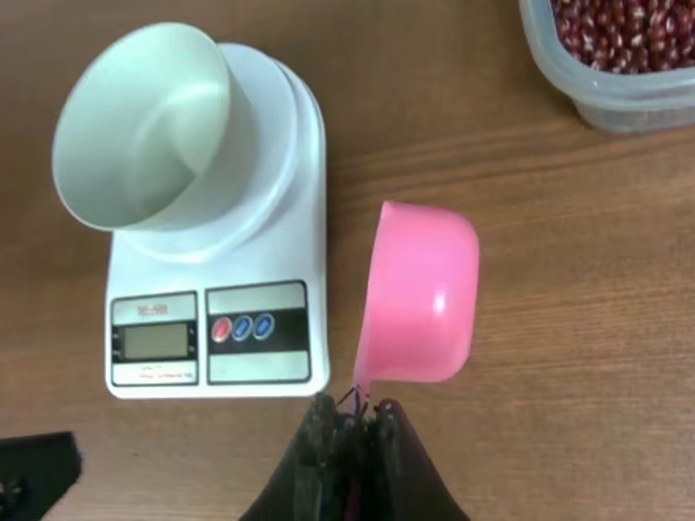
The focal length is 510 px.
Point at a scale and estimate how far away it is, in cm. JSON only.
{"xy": [217, 292], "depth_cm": 30.4}
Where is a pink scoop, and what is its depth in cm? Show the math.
Pixel: (424, 266)
Edges: (409, 381), (435, 209)
Size in pixels = √((435 - 409)² + (381 - 209)²) = 174 px
Real size ≈ 3.7 cm
Depth = focal length × real size / size in pixels = 510 × 3.7 / 174 = 10.8 cm
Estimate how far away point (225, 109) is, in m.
0.254
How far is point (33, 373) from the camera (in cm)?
37.0
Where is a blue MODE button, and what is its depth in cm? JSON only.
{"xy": [266, 321], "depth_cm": 29.0}
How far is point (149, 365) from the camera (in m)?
0.314
